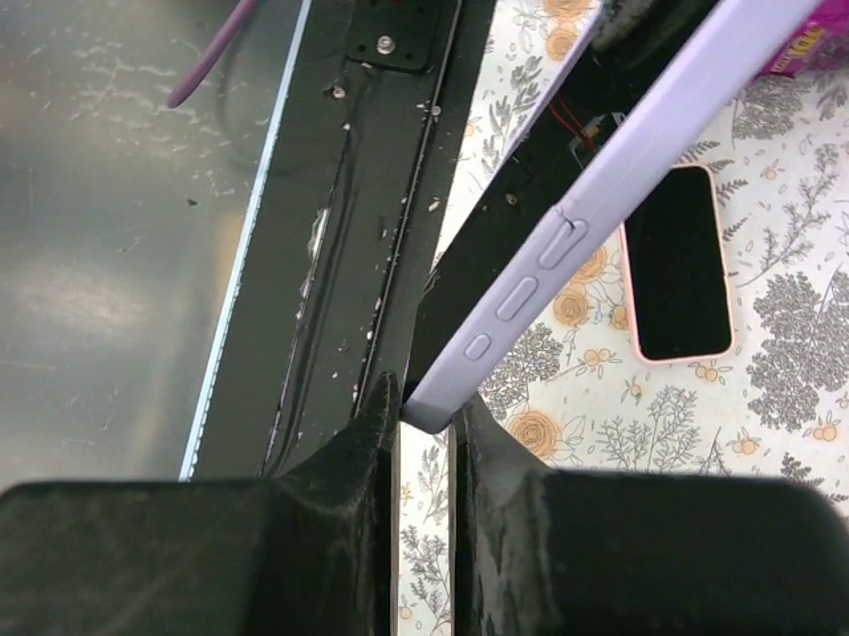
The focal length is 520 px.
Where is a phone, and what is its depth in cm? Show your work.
Location: (673, 264)
Edges: (624, 270), (724, 257)
Span in pixels = sqrt((724 - 624)**2 + (270 - 257)**2) = 101 px
Real span ~ 7.6 cm
Depth = focal length * real span / span in pixels = 520 * 7.6 / 101 = 39.1 cm
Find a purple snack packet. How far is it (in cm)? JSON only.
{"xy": [817, 47], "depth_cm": 35.8}
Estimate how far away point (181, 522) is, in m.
0.032
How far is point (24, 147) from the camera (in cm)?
45.6
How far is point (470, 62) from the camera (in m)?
0.428
